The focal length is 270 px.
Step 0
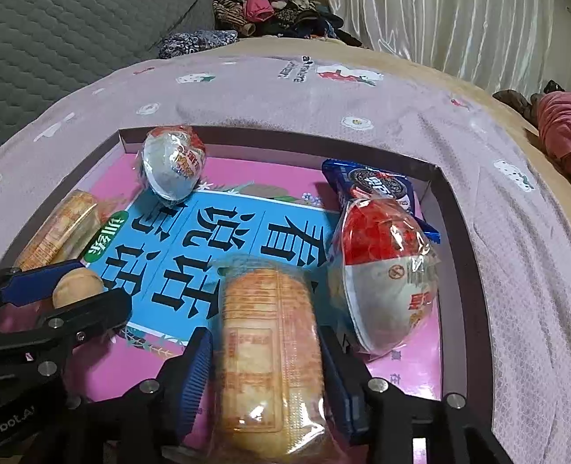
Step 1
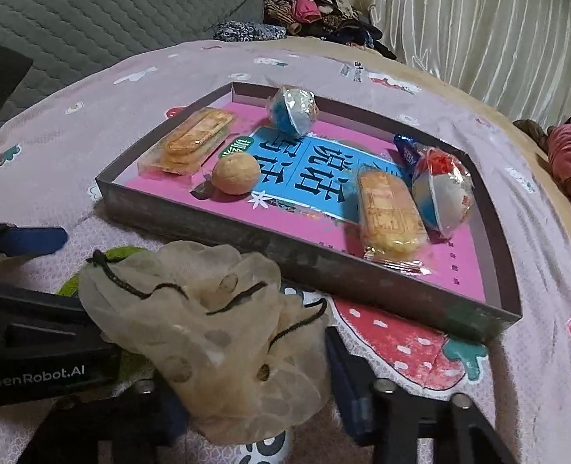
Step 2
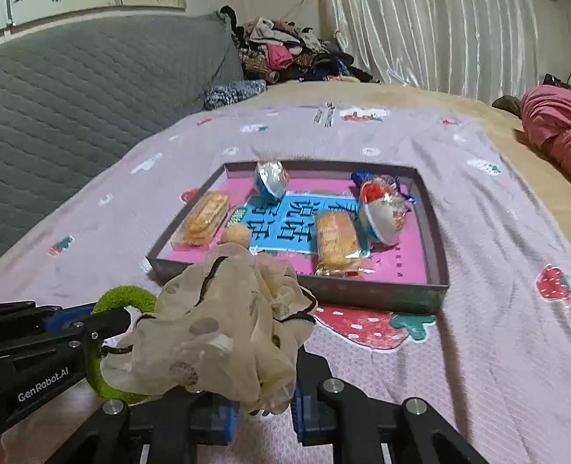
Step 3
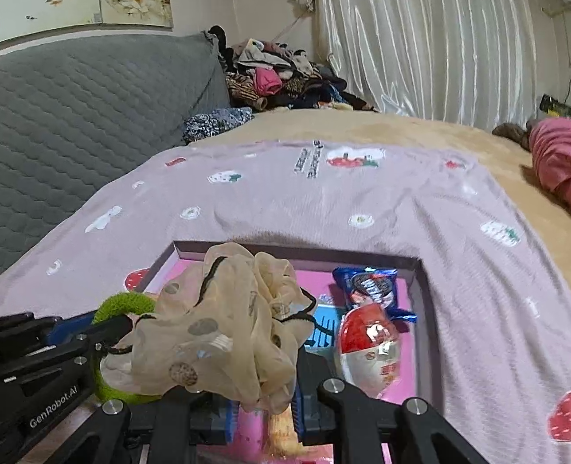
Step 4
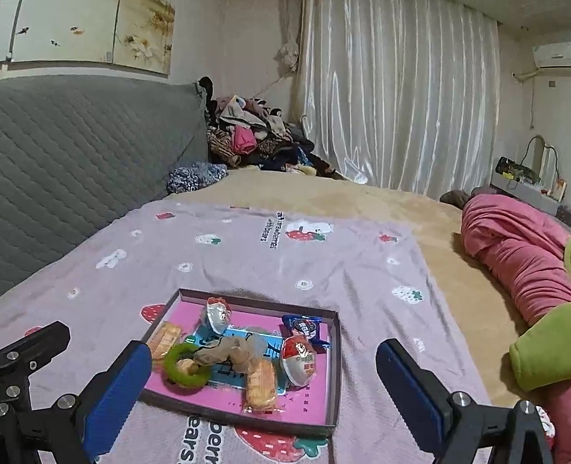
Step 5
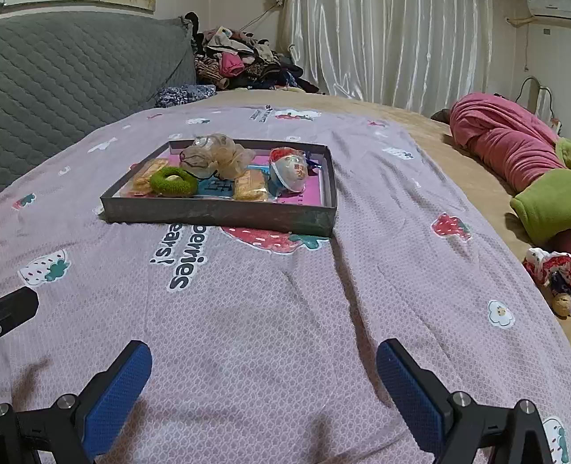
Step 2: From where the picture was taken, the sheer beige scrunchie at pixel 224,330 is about 0.075 m away.
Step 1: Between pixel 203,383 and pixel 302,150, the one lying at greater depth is pixel 302,150.
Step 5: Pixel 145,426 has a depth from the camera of 0.108 m.
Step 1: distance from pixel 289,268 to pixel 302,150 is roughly 0.142 m
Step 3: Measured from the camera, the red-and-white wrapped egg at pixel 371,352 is 0.166 m away.
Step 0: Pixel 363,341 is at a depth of 0.108 m.
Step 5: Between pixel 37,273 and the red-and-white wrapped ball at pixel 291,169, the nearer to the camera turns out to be pixel 37,273.
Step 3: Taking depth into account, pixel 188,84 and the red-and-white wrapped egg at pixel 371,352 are 1.340 m apart.
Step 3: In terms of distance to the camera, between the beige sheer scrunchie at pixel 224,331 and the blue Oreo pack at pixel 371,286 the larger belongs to the blue Oreo pack.
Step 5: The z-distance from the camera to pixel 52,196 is 0.351 m.
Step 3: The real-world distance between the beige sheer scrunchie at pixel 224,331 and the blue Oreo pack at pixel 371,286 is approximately 0.201 m.
